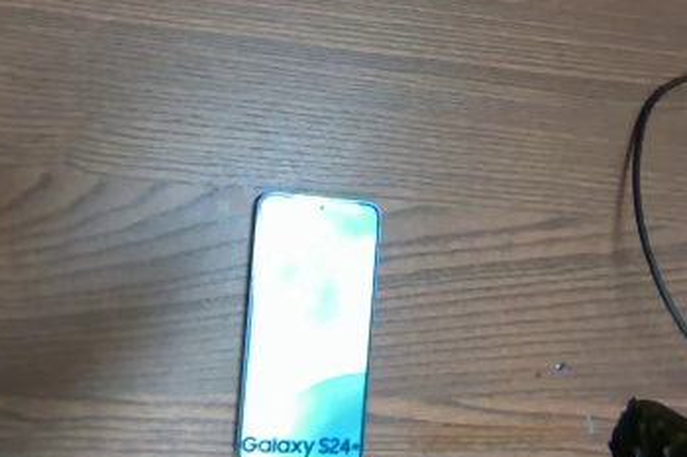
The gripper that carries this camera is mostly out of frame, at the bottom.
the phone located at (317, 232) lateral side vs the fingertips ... right
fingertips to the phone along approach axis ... 26cm
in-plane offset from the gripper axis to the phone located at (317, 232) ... right by 3cm; down by 10cm
